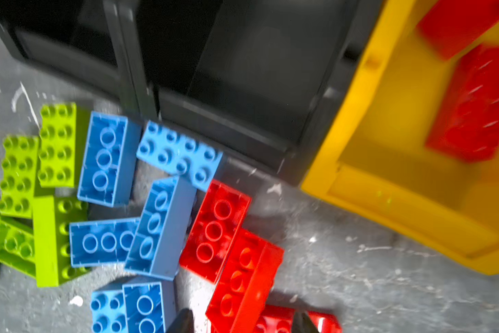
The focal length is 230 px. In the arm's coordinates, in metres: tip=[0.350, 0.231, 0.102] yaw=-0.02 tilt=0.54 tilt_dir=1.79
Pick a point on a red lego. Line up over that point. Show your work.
Red lego: pixel (244, 278)
Spot straight below the gripper: (252, 277)
Error right in the image ≈ -0.006 m
Error up in the image ≈ -0.004 m
Image right, in the arm's axes = (cos(yaw), sin(yaw)) = (cos(-0.02), sin(-0.02)) = (1.000, -0.020)
Image up, in the arm's axes = (-sin(yaw), cos(yaw)) = (0.020, 1.000)
Move = error right × image right + error up × image up = -0.006 × (1.000, -0.020) + (-0.004) × (0.020, 1.000) = (-0.006, -0.004) m
Goal = tip + move = (0.350, 0.231) + (-0.006, -0.004) = (0.344, 0.227) m
Distance to move = √((-0.006)² + (-0.004)²) = 0.007 m
Lined up already (within 0.02 m)? 0.007 < 0.02, so yes
